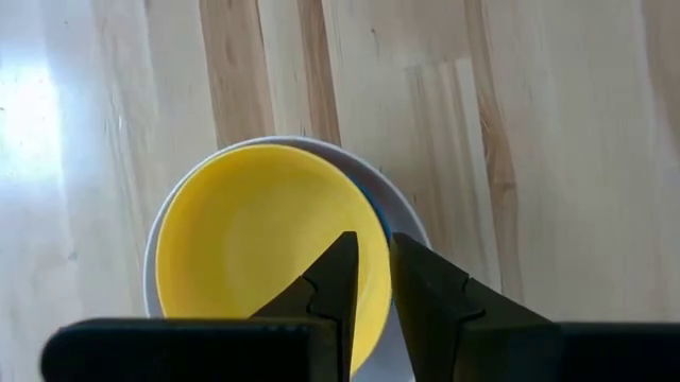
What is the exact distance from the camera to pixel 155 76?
25.3cm

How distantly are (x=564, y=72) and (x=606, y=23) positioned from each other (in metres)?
0.035

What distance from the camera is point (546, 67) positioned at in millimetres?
205

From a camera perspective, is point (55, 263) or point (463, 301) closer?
point (463, 301)

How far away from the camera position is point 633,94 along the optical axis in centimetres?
19.7

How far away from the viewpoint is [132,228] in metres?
0.258

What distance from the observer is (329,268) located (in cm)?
7.8

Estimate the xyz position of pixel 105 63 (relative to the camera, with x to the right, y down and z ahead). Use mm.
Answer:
(-181, -101, 260)

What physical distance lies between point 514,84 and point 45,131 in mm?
347

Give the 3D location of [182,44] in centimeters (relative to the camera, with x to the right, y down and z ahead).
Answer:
(-11.7, -11.0, 24.9)

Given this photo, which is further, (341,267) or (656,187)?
(656,187)

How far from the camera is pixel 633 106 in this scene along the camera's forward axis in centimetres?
19.7

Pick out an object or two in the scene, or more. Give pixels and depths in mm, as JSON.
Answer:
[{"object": "yellow bowl", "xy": [255, 244], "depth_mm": 189}, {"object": "white bowl", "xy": [412, 225], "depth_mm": 166}]

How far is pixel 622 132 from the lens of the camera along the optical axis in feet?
0.651

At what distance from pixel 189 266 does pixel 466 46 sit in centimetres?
20.7

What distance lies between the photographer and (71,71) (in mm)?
265

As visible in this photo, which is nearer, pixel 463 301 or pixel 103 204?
pixel 463 301

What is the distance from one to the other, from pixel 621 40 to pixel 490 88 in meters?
0.076
